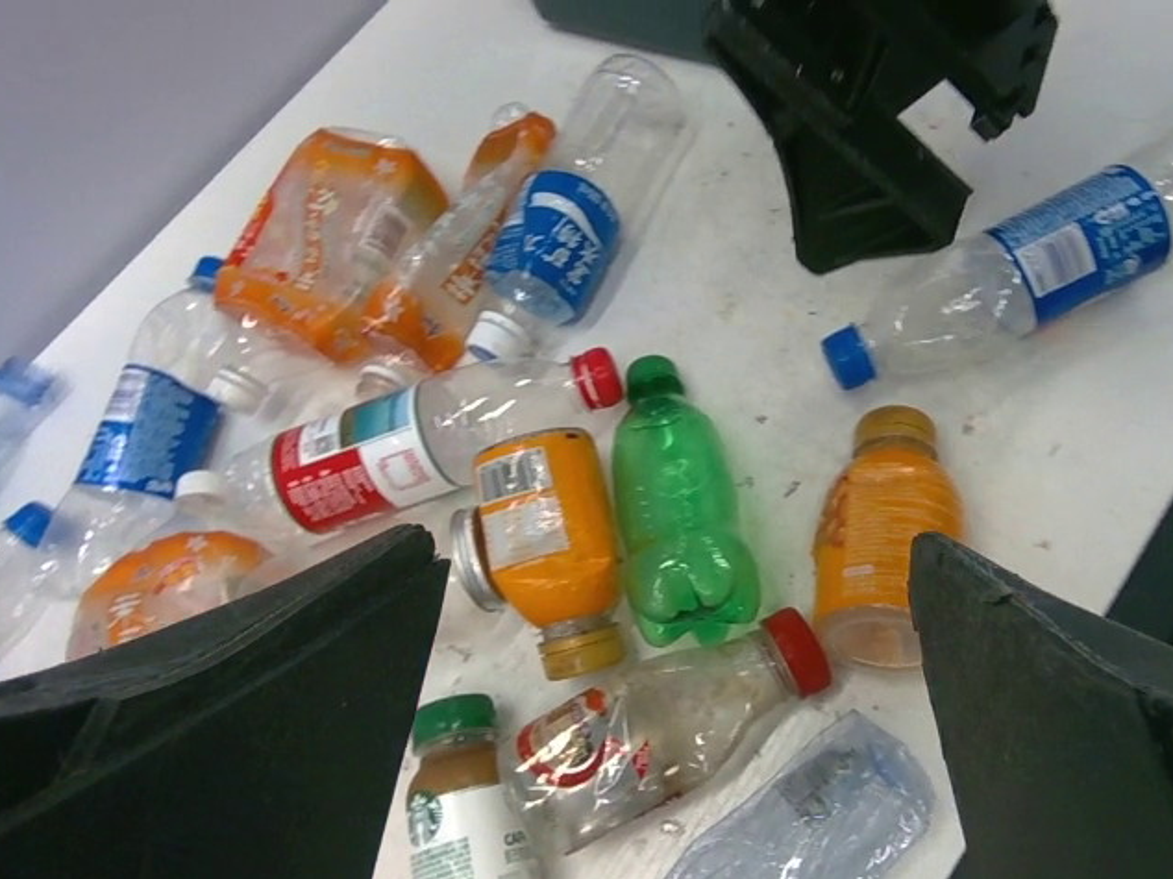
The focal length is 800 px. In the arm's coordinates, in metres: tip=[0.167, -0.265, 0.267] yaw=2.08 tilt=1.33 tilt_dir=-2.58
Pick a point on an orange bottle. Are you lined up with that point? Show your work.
Orange bottle: at (894, 500)
Going straight down, the gripper lands at: (801, 718)
Offset right in the image ≈ 0.049 m
Offset up in the image ≈ 0.080 m
Image right, in the arm's axes = (cos(yaw), sin(yaw)) = (cos(2.08), sin(2.08)) = (-0.487, 0.873)
Image up, in the arm's axes = (-sin(yaw), cos(yaw)) = (-0.873, -0.487)
Move = offset right × image right + offset up × image up = 0.049 × (-0.487, 0.873) + 0.080 × (-0.873, -0.487) = (-0.094, 0.004) m
Goal = tip + move = (0.167, -0.265) + (-0.094, 0.004) = (0.073, -0.261) m
Length of the move = √((-0.094)² + 0.004²) = 0.094 m
Lined up (within 0.02 m)? 0.094 ≥ 0.02, so no
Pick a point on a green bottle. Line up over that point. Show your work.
Green bottle: at (692, 578)
Going straight down, the gripper lands at: (801, 718)
Offset right in the image ≈ -0.038 m
Offset up in the image ≈ 0.050 m
Image right, in the arm's axes = (cos(yaw), sin(yaw)) = (cos(2.08), sin(2.08)) = (-0.487, 0.873)
Image up, in the arm's axes = (-sin(yaw), cos(yaw)) = (-0.873, -0.487)
Move = offset right × image right + offset up × image up = -0.038 × (-0.487, 0.873) + 0.050 × (-0.873, -0.487) = (-0.025, -0.058) m
Goal = tip + move = (0.167, -0.265) + (-0.025, -0.058) = (0.142, -0.323) m
Length of the move = √((-0.025)² + (-0.058)²) = 0.063 m
Lined up to begin with (within 0.02 m)? 0.063 ≥ 0.02, so no
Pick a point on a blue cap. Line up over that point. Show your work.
Blue cap: at (846, 350)
Going straight down, the gripper lands at: (801, 718)
Offset right in the image ≈ 0.033 m
Offset up in the image ≈ 0.170 m
Image right, in the arm's axes = (cos(yaw), sin(yaw)) = (cos(2.08), sin(2.08)) = (-0.487, 0.873)
Image up, in the arm's axes = (-sin(yaw), cos(yaw)) = (-0.873, -0.487)
Move = offset right × image right + offset up × image up = 0.033 × (-0.487, 0.873) + 0.170 × (-0.873, -0.487) = (-0.164, -0.054) m
Goal = tip + move = (0.167, -0.265) + (-0.164, -0.054) = (0.003, -0.319) m
Length of the move = √((-0.164)² + (-0.054)²) = 0.173 m
Lined up to begin with (within 0.02 m)? 0.173 ≥ 0.02, so no
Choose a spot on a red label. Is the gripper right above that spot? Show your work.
Red label: at (328, 491)
Going straight down, the gripper lands at: (801, 718)
Offset right in the image ≈ -0.242 m
Offset up in the image ≈ 0.112 m
Image right, in the arm's axes = (cos(yaw), sin(yaw)) = (cos(2.08), sin(2.08)) = (-0.487, 0.873)
Image up, in the arm's axes = (-sin(yaw), cos(yaw)) = (-0.873, -0.487)
Move = offset right × image right + offset up × image up = -0.242 × (-0.487, 0.873) + 0.112 × (-0.873, -0.487) = (0.020, -0.266) m
Goal = tip + move = (0.167, -0.265) + (0.020, -0.266) = (0.187, -0.531) m
Length of the move = √(0.020² + (-0.266)²) = 0.267 m
Lined up (within 0.02 m)? 0.267 ≥ 0.02, so no
